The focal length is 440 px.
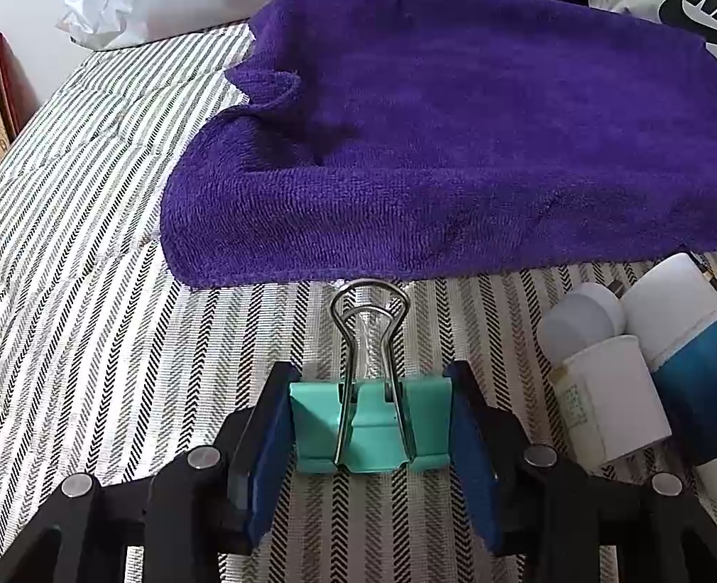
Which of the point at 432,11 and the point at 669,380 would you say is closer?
the point at 669,380

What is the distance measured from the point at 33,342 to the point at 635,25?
42.5 centimetres

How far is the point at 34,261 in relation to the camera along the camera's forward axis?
15.8 centimetres

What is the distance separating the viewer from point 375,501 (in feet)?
0.353

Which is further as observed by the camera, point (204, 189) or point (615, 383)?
point (204, 189)

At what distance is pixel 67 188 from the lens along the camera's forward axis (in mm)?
186

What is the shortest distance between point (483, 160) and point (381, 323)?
0.293 feet

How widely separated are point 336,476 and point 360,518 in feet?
0.045

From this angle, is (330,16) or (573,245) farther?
(330,16)

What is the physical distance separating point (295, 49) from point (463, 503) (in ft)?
0.741

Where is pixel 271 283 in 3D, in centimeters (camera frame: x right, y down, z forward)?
(-3.0, -0.3, 14.9)

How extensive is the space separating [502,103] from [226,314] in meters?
0.174

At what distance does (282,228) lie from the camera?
0.426 ft

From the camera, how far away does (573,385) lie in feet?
0.345

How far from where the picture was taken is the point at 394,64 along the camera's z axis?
0.229m

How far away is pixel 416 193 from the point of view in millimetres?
123

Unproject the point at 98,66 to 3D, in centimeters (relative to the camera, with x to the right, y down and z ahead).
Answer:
(-21.5, -17.9, 27.4)

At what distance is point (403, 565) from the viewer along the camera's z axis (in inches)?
3.81

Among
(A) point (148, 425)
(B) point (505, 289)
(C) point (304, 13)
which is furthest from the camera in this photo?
(C) point (304, 13)

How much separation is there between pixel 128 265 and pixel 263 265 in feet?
0.203

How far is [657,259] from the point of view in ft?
0.490

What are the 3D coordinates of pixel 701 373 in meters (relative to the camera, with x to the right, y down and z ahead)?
(0.097, 0.025, 0.095)

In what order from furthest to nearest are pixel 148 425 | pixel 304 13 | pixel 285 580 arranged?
1. pixel 304 13
2. pixel 148 425
3. pixel 285 580
